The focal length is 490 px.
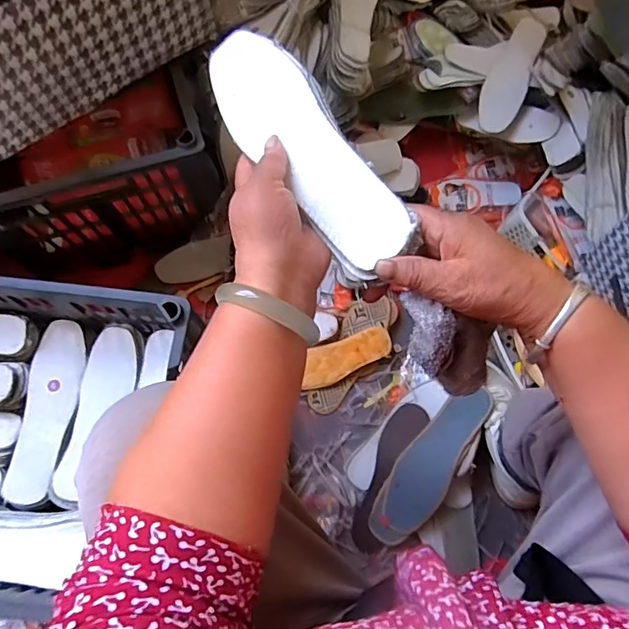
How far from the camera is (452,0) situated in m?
0.863

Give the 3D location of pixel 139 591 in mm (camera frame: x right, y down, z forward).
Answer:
(-88, 140, 251)

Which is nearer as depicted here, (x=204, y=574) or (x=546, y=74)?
(x=204, y=574)

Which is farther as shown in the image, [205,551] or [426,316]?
[426,316]

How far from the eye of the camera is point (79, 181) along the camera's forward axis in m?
0.657

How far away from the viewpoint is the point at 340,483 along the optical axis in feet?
2.536

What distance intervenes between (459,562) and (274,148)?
675mm

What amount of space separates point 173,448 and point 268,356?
0.252ft

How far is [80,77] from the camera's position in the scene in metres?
0.606

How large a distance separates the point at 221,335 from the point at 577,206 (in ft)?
2.310

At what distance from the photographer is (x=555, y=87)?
783mm

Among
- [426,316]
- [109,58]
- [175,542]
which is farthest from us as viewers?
[109,58]

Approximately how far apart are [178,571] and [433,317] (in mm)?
211

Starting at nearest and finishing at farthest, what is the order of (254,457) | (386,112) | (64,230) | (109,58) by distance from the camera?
(254,457), (109,58), (64,230), (386,112)

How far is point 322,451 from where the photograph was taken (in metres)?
0.793

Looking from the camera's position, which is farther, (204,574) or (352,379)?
(352,379)

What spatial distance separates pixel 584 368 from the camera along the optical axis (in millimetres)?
299

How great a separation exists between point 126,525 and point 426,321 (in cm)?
21.5

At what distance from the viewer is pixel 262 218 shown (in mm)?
324

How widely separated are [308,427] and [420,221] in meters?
0.543

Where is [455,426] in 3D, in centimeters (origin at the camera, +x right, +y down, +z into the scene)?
(22.1, 17.6, 75.9)

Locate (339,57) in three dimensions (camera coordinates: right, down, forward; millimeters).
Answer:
(40, -407, 774)

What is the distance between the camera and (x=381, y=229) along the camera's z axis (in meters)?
0.335
